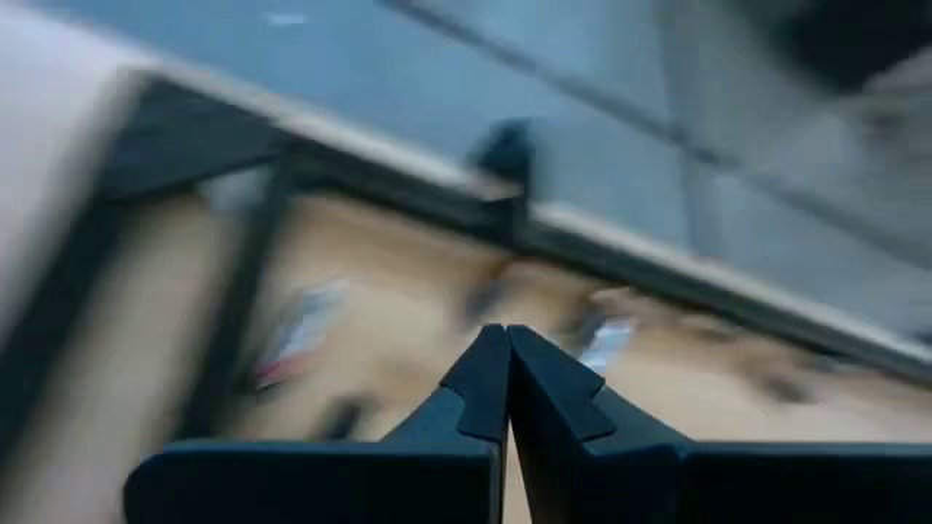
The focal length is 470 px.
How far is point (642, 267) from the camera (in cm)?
29.8
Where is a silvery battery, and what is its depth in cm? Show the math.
Position in the image: (299, 335)
Endpoints: (267, 386), (332, 281)
Apparent size = √((332 − 267)² + (386 − 281)²) = 123 px
Physical size ≈ 5.4 cm
Depth = focal length × physical size / apparent size = 470 × 5.4 / 123 = 20.6 cm
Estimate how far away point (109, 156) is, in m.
0.174
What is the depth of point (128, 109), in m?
0.183
